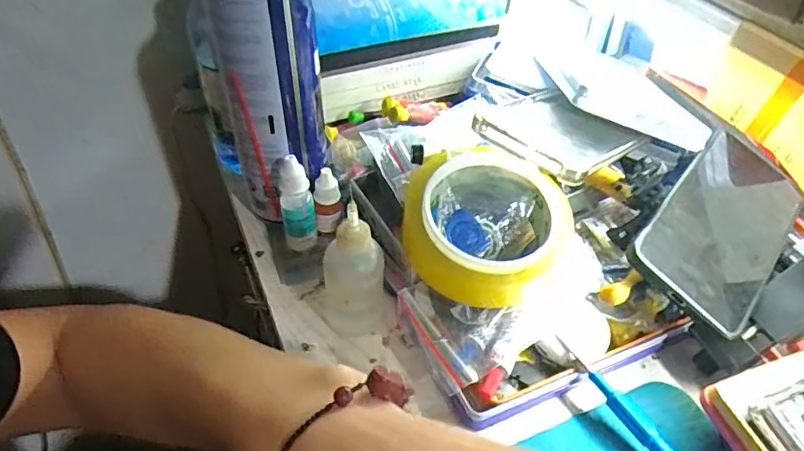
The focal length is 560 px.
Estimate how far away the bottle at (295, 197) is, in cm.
39.2
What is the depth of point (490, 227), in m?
0.32
